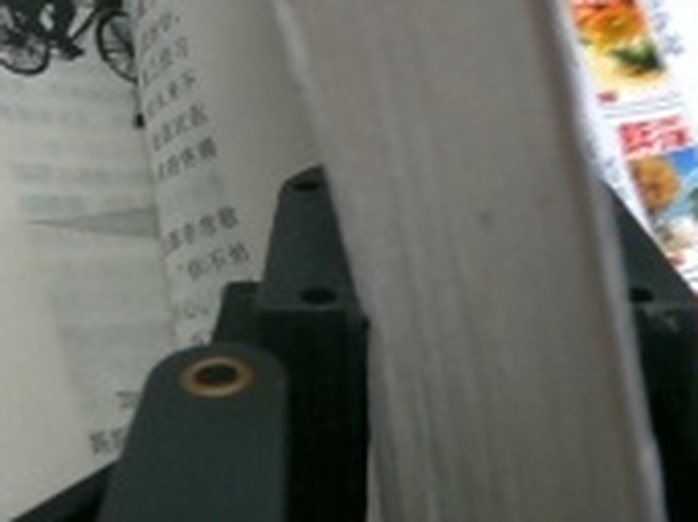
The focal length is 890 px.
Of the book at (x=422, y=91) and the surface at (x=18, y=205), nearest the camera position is the book at (x=422, y=91).
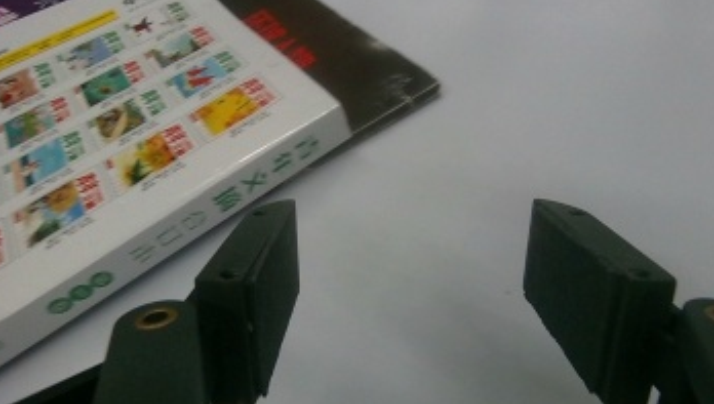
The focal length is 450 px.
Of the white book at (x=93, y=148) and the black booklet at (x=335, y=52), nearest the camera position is the white book.
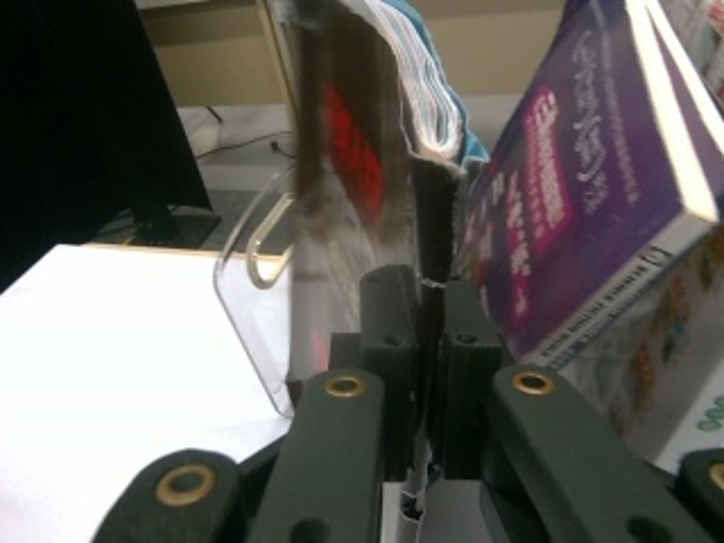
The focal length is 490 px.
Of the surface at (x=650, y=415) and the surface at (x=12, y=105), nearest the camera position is the surface at (x=650, y=415).
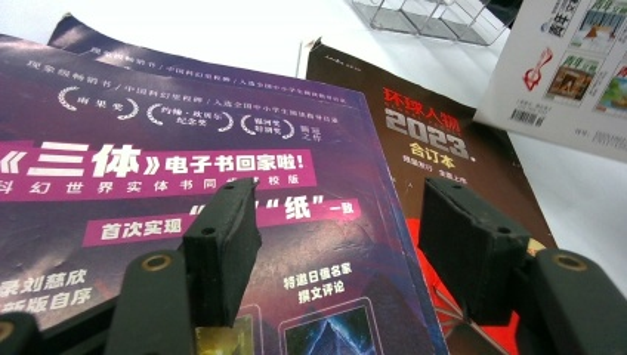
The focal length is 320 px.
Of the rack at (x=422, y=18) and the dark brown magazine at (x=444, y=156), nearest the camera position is the dark brown magazine.
